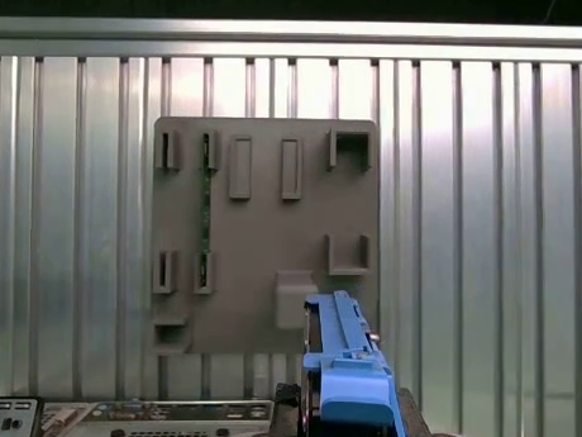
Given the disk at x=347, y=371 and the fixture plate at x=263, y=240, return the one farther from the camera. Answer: The fixture plate
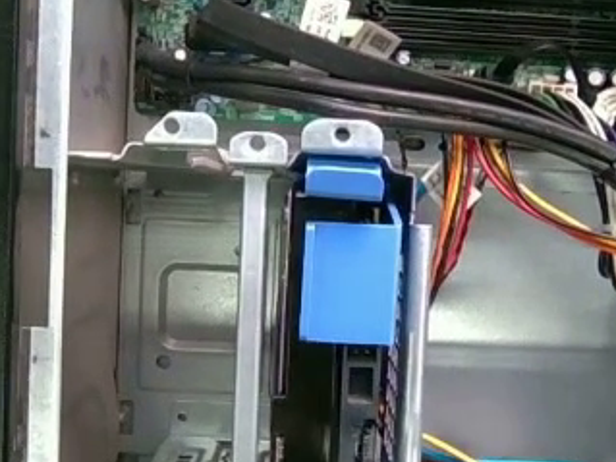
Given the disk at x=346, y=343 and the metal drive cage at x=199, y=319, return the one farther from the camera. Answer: The metal drive cage
